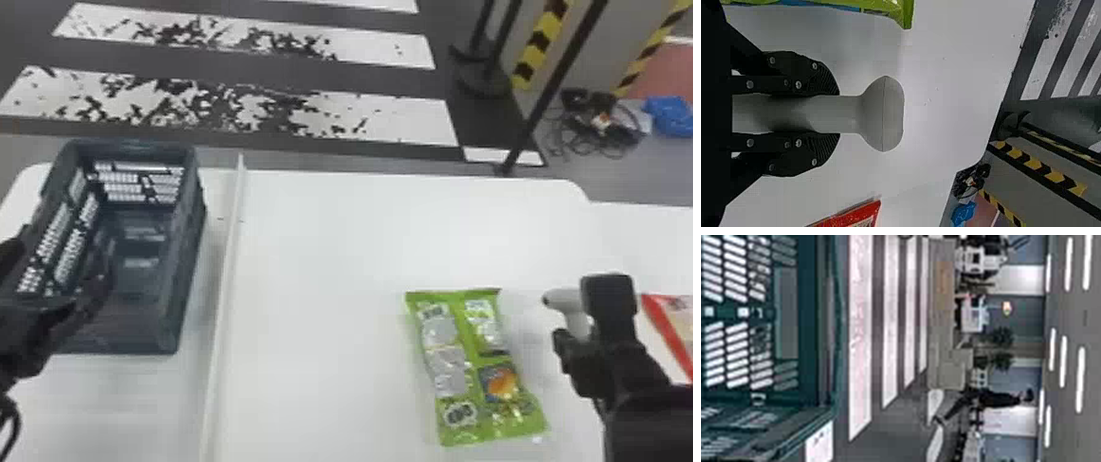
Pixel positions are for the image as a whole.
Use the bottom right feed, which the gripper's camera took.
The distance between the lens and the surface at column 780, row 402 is 0.437 metres.
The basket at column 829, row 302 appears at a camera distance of 0.455 metres.
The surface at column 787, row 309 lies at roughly 0.430 metres from the camera.
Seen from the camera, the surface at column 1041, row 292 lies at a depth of 13.203 metres.
